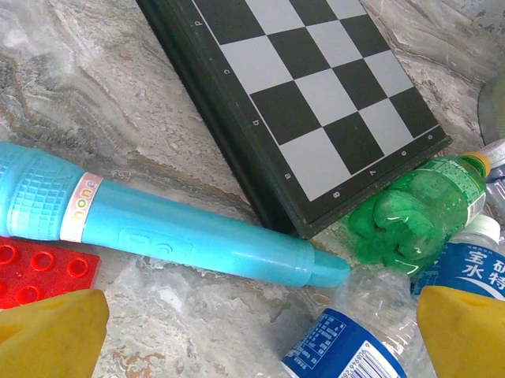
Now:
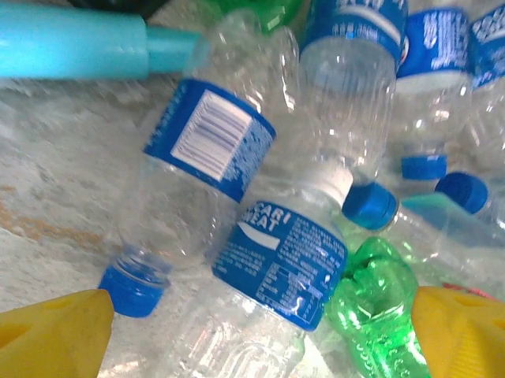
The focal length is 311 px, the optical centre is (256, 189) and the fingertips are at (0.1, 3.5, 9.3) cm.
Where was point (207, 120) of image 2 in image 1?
[362, 367]
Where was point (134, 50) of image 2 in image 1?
[302, 269]
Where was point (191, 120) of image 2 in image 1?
[350, 364]
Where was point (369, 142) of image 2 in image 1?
out of view
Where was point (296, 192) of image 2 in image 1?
out of view
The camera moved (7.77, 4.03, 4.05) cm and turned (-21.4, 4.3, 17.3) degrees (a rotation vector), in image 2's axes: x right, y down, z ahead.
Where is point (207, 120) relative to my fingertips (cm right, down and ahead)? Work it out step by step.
Match in image 1: (362, 367)
Lens distortion: small
Without the rotation = (362, 367) rotated by (21.4, -4.3, -17.3) degrees = (352, 204)
Shift in x = 352 - 207 = 145 px
Pixels from centre = 352 - 256 = 96 px
Depth = (focal length * move right - pixels from centre * move ahead) / shift = (311 * 7.77 - 96 * 4.05) / 145 = (2416.47 - 388.8) / 145 = 2027.67 / 145 = 14.0 cm
Right of the camera = (x - centre x) * depth / focal length = (207 - 256) * 14.0 / 311 = -2.2 cm
Down from the camera = (y - centre y) * depth / focal length = (120 - 189) * 14.0 / 311 = -3.1 cm
From the fingertips = (right, down, depth) - fingertips = (-2.2, -3.1, 14.0) - (0.1, 3.5, 9.3) = (-2.3, -6.6, 4.7) cm
Would the fingertips close on that exact spot? no
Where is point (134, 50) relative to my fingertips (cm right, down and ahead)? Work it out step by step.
Match in image 1: (302, 269)
Lens distortion: small
Without the rotation = (302, 269) rotated by (21.4, -4.3, -17.3) degrees = (282, 139)
Shift in x = 282 - 134 = 148 px
Pixels from centre = 282 - 256 = 26 px
Depth = (focal length * move right - pixels from centre * move ahead) / shift = (311 * 7.77 - 26 * 4.05) / 148 = (2416.47 - 105.3) / 148 = 2311.17 / 148 = 15.6 cm
Right of the camera = (x - centre x) * depth / focal length = (134 - 256) * 15.6 / 311 = -6.1 cm
Down from the camera = (y - centre y) * depth / focal length = (50 - 189) * 15.6 / 311 = -7.0 cm
From the fingertips = (right, down, depth) - fingertips = (-6.1, -7.0, 15.6) - (0.1, 3.5, 9.3) = (-6.2, -10.5, 6.3) cm
Would the fingertips close on that exact spot? no
